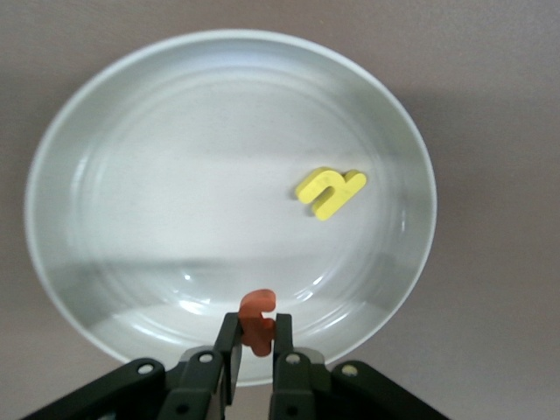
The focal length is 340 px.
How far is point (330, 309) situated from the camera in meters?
0.21

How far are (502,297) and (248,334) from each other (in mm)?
196

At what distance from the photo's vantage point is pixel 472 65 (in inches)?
6.63

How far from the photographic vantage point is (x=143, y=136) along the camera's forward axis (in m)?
0.16

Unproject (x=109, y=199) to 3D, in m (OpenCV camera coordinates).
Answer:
(-0.086, -0.006, 0.169)

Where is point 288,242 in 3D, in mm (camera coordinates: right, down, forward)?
(3, 18, 195)

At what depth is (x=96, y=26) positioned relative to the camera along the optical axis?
14.2 centimetres

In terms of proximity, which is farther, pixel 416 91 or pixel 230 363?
pixel 416 91

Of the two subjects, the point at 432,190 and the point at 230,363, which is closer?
the point at 230,363

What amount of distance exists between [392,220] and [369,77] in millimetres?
84

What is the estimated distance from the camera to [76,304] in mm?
174

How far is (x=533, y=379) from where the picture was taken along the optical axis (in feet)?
0.94

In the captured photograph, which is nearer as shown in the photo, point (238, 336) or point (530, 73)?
point (238, 336)

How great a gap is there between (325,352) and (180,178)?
14.0 cm

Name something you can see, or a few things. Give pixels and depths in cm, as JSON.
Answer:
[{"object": "round cream-beige plate", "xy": [131, 175], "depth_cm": 16.6}]

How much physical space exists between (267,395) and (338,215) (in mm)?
158

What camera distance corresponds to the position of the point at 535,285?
240 mm

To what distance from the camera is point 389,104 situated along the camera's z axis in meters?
0.15
